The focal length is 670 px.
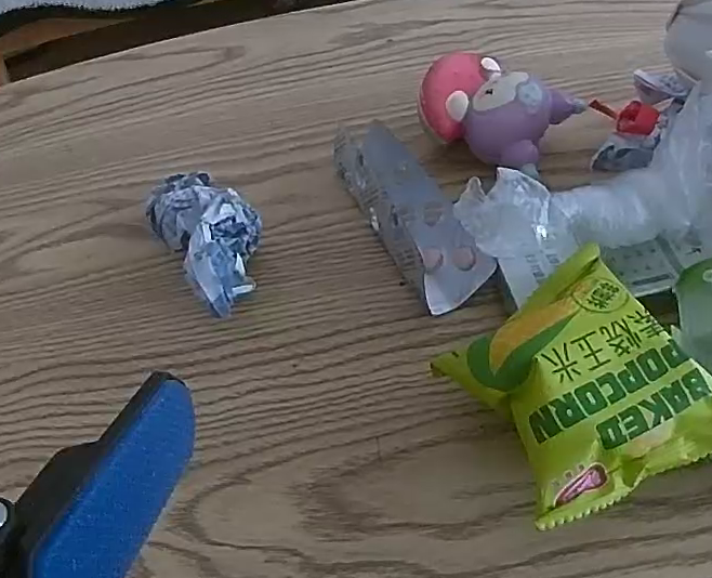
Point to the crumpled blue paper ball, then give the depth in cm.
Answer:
(208, 234), 27.9 cm

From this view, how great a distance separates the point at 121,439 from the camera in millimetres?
95

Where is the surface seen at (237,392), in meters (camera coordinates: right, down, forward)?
(-0.048, 0.042, 0.266)

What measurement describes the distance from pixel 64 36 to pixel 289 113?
2.516ft

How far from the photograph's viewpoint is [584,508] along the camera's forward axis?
7.23 inches

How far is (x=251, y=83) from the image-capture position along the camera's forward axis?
16.26 inches

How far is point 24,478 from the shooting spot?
0.251 meters

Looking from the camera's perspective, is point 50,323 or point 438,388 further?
point 50,323

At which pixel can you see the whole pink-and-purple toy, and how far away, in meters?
(498,115), 0.301 meters

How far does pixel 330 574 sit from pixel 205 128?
27.3cm

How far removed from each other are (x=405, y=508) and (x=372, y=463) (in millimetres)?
21

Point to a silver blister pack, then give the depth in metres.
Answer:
(417, 218), 0.286 metres

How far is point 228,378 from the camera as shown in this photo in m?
0.271

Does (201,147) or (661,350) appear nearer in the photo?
(661,350)

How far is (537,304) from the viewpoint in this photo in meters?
0.227

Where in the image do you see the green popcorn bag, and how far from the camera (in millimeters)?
[590, 391], 194 millimeters

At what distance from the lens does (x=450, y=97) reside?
0.311 meters

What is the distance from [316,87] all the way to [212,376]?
0.208 metres

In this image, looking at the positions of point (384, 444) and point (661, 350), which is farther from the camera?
point (384, 444)

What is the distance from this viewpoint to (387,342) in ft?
0.884

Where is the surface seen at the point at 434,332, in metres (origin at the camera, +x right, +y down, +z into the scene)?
(0.031, 0.018, 0.269)
